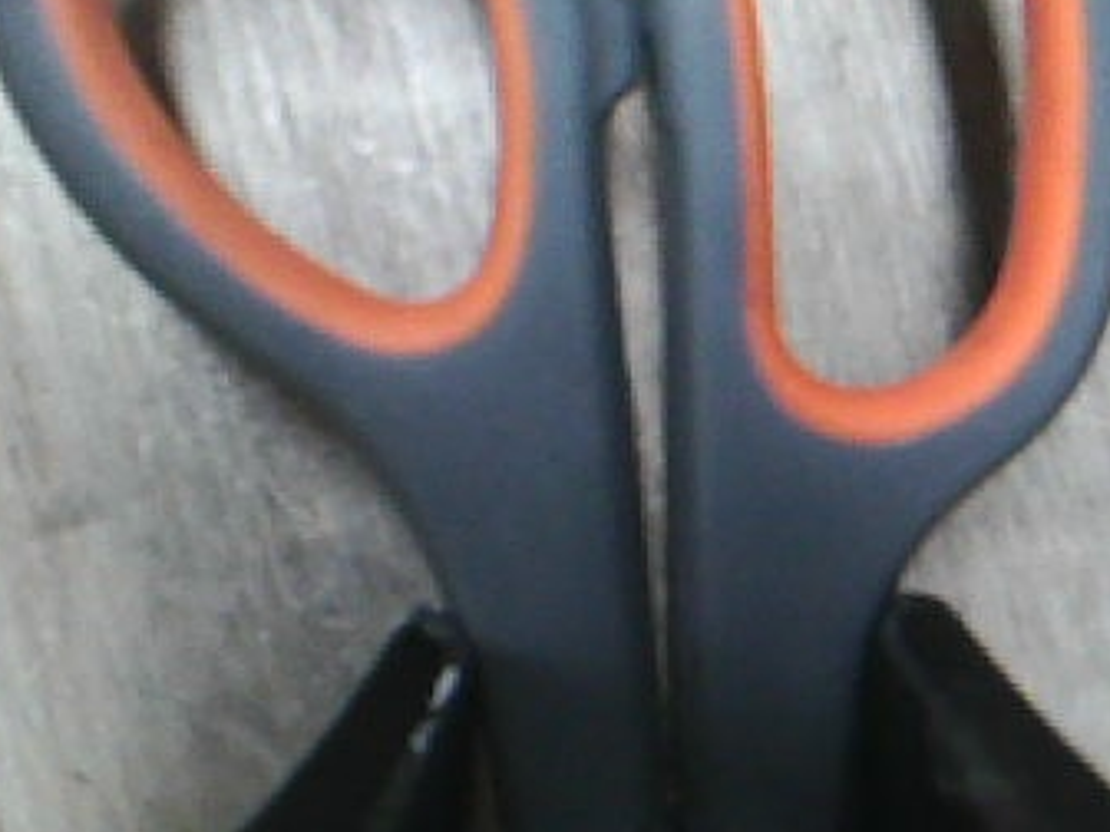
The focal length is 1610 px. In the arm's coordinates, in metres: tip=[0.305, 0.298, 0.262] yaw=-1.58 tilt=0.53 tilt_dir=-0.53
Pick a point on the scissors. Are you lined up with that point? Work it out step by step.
Scissors: at (675, 807)
Going straight down, the gripper lands at: (662, 735)
Error right in the image ≈ -0.001 m
Error up in the image ≈ -0.004 m
Image right, in the arm's axes = (cos(yaw), sin(yaw)) = (cos(-1.58), sin(-1.58)) = (-0.009, -1.000)
Image up, in the arm's axes = (-sin(yaw), cos(yaw)) = (1.000, -0.009)
Move = error right · image right + error up · image up = -0.001 · (-0.009, -1.000) + (-0.004) · (1.000, -0.009) = (-0.004, 0.001) m
New position = tip + move = (0.305, 0.298) + (-0.004, 0.001) = (0.301, 0.299) m
Length of the move = √((-0.004)² + 0.001²) = 0.004 m
Lined up (within 0.02 m)? 0.004 < 0.02, so yes
